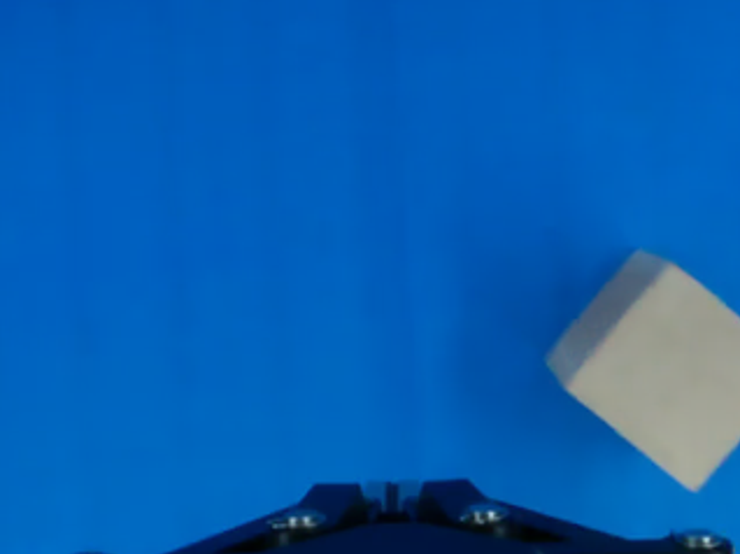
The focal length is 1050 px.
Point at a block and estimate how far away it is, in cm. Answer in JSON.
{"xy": [666, 366], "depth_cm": 37.1}
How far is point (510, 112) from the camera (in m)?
0.42
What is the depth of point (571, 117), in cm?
42.5
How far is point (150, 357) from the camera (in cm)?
43.4
